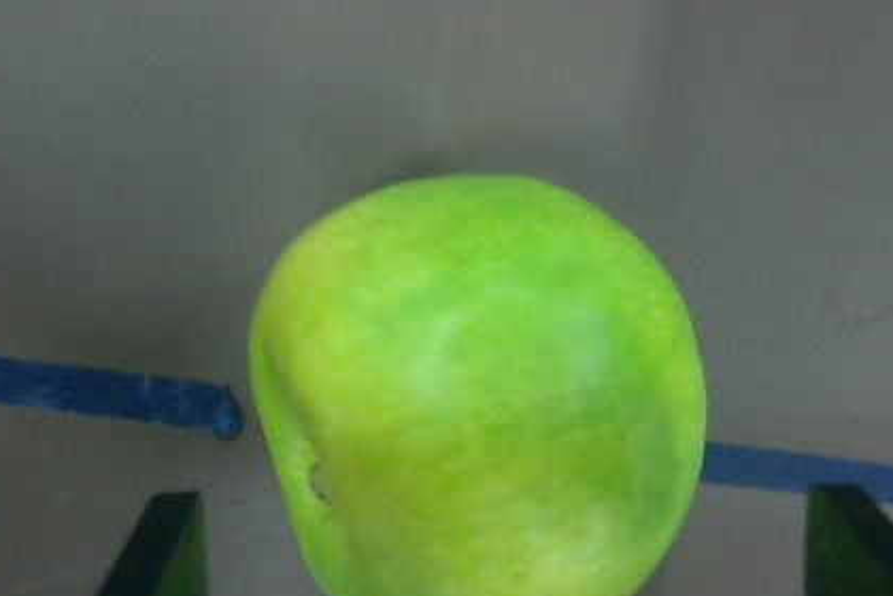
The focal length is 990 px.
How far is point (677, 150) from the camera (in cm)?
22.3
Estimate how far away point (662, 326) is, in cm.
16.5
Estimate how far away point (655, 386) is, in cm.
16.0
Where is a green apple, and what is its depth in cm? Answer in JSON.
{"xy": [481, 384], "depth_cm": 15.1}
